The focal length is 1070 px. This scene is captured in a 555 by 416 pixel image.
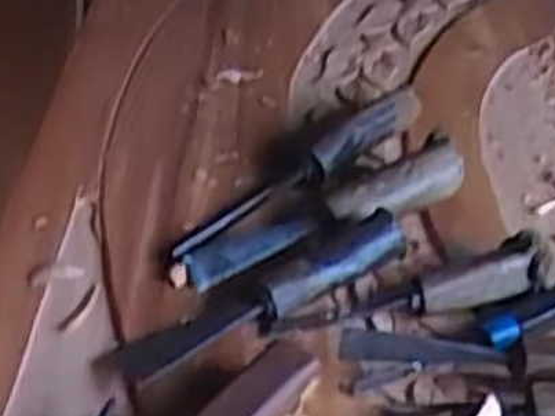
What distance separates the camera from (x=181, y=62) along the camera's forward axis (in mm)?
821

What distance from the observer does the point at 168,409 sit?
0.573 metres

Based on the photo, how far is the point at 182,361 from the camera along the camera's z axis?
58.2 centimetres

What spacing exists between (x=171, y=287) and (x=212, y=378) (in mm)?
73

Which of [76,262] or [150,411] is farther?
[76,262]

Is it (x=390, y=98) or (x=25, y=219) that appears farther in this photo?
(x=390, y=98)

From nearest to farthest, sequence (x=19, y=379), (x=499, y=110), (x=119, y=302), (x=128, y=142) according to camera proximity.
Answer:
(x=19, y=379) → (x=119, y=302) → (x=128, y=142) → (x=499, y=110)

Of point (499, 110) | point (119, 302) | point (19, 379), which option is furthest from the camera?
point (499, 110)

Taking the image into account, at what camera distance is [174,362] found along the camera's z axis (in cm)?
58.1

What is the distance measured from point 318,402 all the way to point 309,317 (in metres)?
0.061

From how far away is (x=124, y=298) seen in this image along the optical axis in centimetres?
62.9

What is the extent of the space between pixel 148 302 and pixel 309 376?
12.1 cm

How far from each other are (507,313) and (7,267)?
293 mm

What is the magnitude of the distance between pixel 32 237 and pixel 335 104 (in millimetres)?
271

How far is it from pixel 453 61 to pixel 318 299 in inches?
12.80

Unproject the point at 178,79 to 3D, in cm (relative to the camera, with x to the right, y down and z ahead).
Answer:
(-7.4, -9.7, 80.6)

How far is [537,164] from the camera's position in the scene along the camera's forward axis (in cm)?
78.3

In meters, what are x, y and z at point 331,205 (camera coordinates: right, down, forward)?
(0.034, -0.001, 0.683)

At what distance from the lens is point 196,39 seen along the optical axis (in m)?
0.852

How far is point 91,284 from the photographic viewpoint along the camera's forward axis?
63.7 centimetres

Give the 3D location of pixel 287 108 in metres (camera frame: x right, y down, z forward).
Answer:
(0.007, -0.075, 0.810)

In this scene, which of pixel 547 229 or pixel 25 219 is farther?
pixel 547 229

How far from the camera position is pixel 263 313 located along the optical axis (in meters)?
0.611
